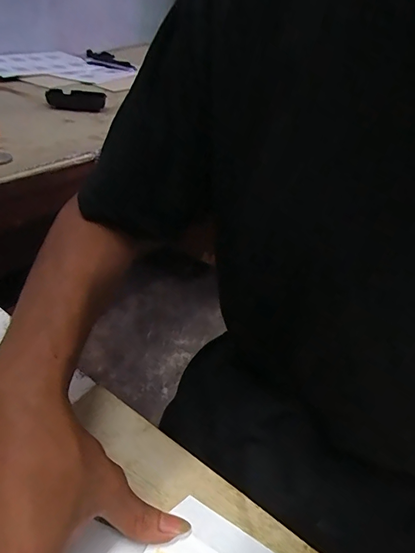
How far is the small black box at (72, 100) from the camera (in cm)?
72.3
